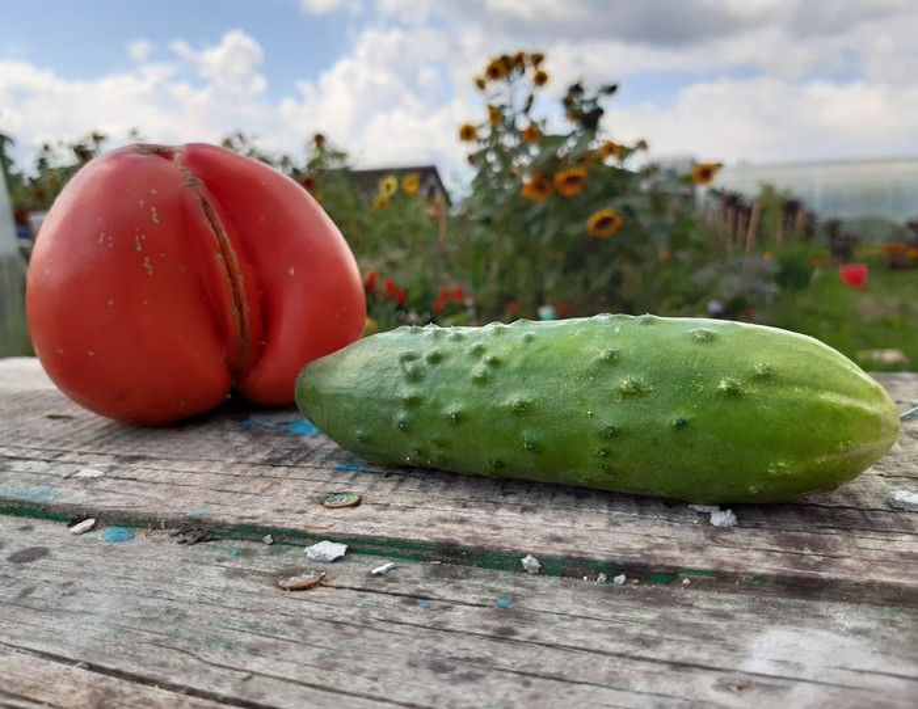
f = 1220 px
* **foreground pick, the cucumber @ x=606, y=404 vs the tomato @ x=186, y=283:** cucumber
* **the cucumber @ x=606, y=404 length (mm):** 119
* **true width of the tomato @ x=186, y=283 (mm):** 80
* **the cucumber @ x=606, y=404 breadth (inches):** 1.4
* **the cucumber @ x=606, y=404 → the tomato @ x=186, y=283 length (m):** 0.112
